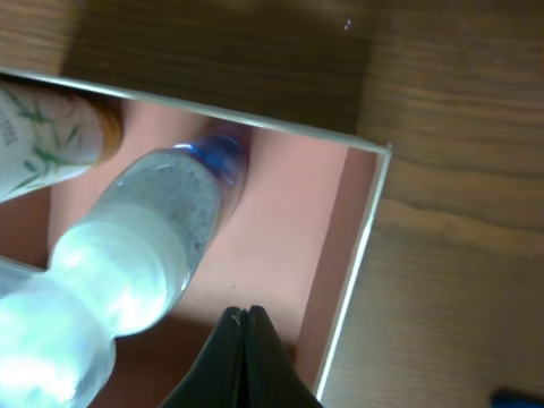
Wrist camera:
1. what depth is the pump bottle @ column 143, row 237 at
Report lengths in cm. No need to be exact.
Roughly 11 centimetres from the viewpoint.
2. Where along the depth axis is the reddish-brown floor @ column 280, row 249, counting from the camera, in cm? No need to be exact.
Maybe 24 centimetres.
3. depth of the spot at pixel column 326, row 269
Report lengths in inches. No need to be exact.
Approximately 9 inches.
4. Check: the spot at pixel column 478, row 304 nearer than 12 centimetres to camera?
Nope
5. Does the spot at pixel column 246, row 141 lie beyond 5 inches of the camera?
Yep
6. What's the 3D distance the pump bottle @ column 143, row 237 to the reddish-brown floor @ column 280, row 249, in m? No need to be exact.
approx 0.14 metres
